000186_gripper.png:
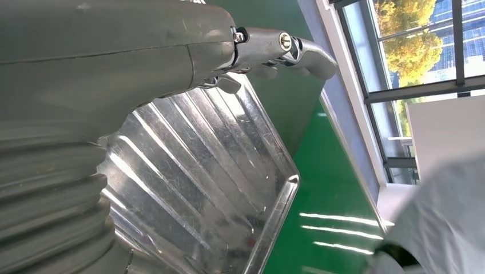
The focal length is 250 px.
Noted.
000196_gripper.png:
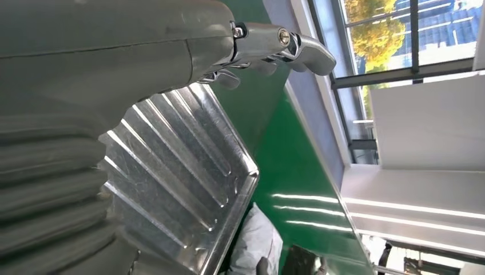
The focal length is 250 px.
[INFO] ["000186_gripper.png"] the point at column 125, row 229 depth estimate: 235 mm
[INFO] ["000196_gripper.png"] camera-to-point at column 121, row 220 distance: 291 mm
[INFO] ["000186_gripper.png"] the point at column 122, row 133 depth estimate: 240 mm
